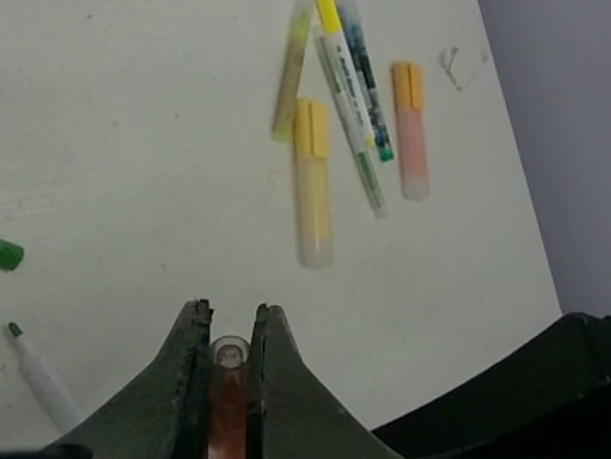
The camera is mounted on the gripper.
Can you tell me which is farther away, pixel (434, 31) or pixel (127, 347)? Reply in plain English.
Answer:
Pixel (434, 31) lies farther out.
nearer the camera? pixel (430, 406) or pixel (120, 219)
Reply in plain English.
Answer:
That would be pixel (430, 406).
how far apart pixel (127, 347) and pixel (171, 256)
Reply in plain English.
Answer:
Estimated: 5.8 centimetres.
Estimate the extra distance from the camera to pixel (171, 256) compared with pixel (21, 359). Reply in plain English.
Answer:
Looks like 6.9 centimetres.
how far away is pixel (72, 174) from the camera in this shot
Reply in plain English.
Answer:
Somewhere near 34.7 centimetres.
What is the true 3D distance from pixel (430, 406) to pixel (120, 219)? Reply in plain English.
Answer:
Estimated: 24.2 centimetres.
